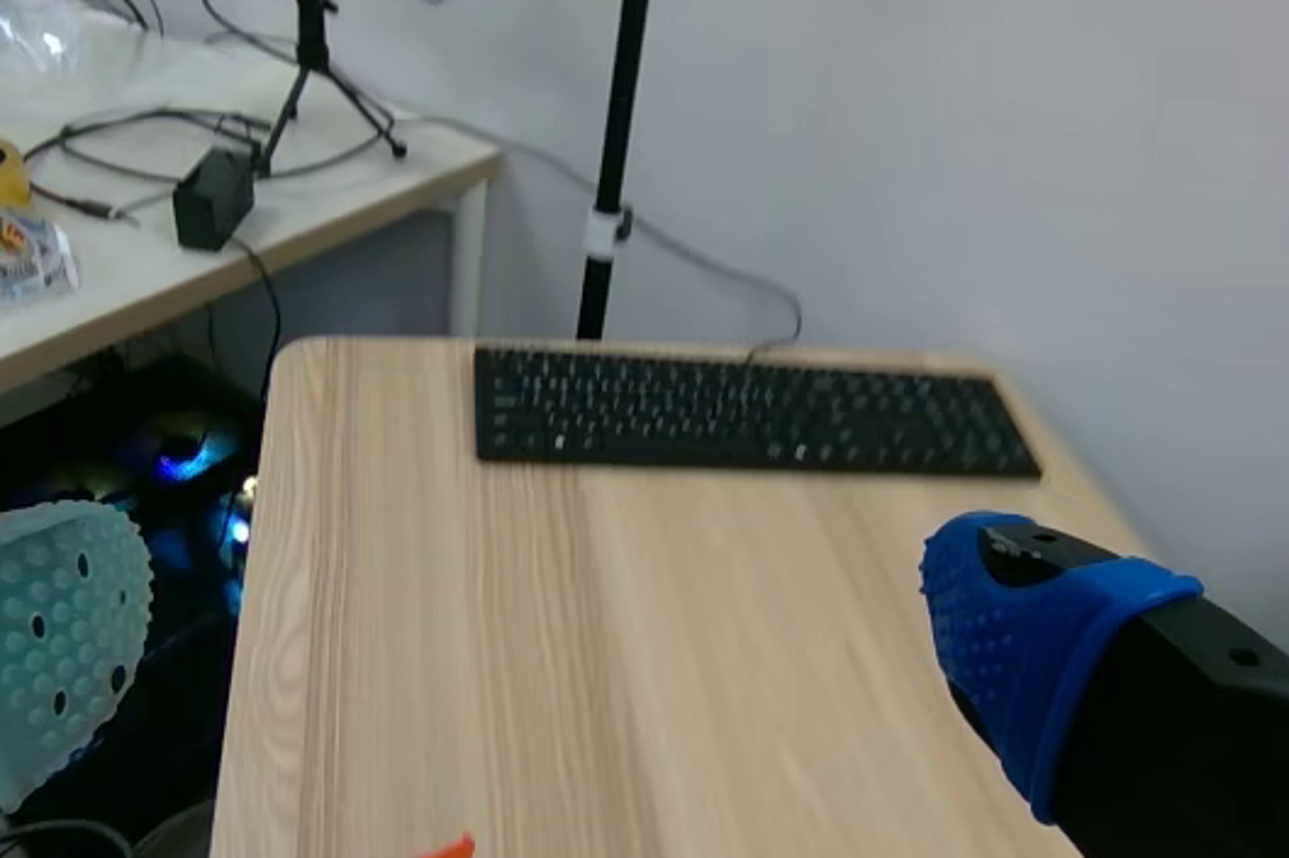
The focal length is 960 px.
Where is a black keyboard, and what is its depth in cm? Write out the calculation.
Position in the image: (754, 405)
Edge pixels: (476, 403), (1017, 425)
Size in the image = sqrt((1017 - 476)^2 + (425 - 403)^2) = 541 px
Real size: about 40.5 cm
Depth = focal length * real size / size in the image = 960 * 40.5 / 541 = 71.9 cm
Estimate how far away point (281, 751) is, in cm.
45.4
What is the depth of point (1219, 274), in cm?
68.4
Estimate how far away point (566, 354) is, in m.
0.699
